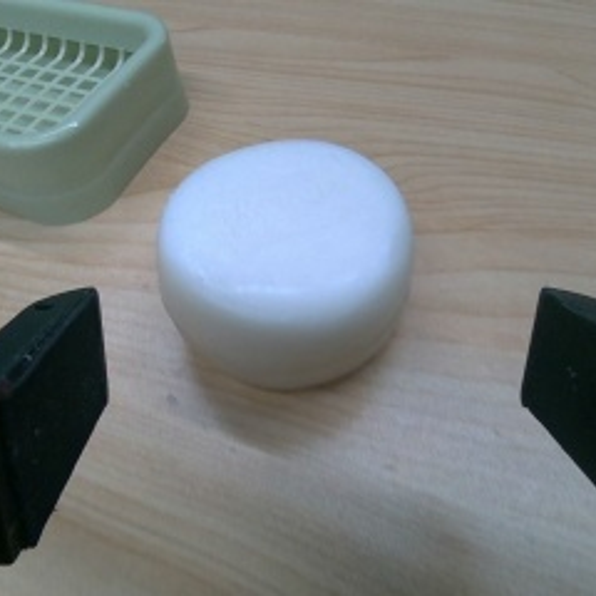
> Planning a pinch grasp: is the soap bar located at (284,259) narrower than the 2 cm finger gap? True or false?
false
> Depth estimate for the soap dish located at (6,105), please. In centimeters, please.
roughly 20.5 cm
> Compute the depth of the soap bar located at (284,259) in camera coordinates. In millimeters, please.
roughly 125 mm
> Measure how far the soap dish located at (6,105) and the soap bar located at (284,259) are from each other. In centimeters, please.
roughly 14.6 cm
